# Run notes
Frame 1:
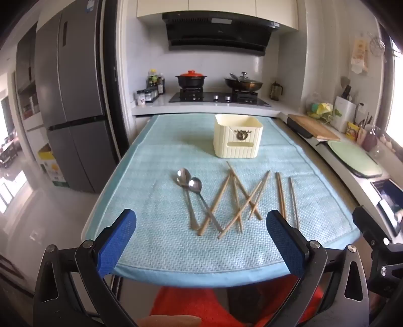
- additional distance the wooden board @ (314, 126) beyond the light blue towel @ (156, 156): 11.5cm
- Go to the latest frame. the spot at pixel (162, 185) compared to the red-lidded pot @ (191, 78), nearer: The spot at pixel (162, 185)
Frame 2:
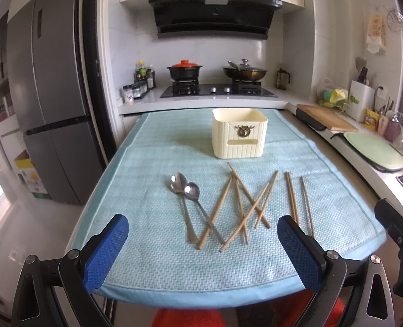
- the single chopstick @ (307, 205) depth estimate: 37.7cm
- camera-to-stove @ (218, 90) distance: 114.5cm
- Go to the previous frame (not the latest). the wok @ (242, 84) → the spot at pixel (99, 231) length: 120.5cm
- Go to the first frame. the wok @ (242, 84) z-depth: 102.1cm
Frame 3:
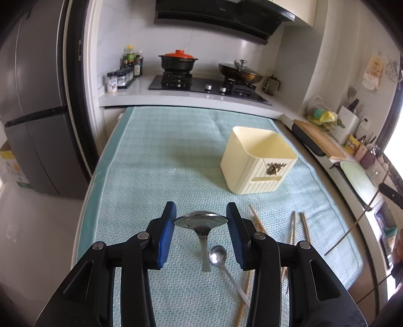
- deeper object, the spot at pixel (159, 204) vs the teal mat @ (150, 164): The teal mat @ (150, 164)
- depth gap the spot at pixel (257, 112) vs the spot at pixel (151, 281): 59.4cm
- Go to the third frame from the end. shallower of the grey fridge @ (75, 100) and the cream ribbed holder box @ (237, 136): The cream ribbed holder box
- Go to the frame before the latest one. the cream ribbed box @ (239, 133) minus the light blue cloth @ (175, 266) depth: 23.5cm
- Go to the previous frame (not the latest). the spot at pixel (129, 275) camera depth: 25.6cm
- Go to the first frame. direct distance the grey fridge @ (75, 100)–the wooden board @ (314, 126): 159.6cm
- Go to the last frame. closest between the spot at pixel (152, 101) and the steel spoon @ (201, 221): The steel spoon @ (201, 221)
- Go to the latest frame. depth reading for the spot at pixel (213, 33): 88.7cm
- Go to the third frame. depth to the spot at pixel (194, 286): 21.7cm
